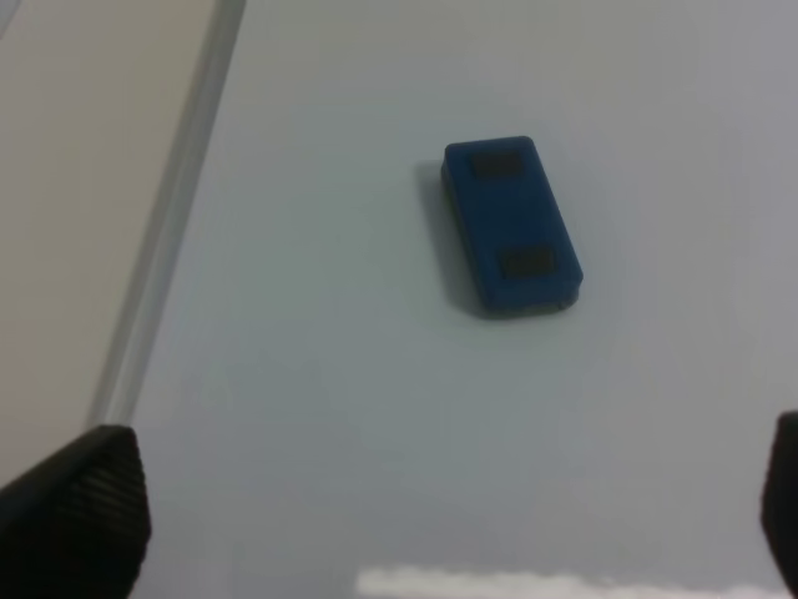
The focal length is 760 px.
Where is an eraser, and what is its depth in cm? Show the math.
Pixel: (510, 226)
Edge pixels: (462, 240), (558, 210)
Size in pixels = √((558 - 462)² + (240 - 210)²) = 101 px
Real size ≈ 5.8 cm
Distance = focal length × real size / size in pixels = 760 × 5.8 / 101 = 43.6 cm
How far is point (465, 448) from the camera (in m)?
0.389
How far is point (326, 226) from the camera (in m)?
0.455
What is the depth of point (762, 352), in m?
0.421
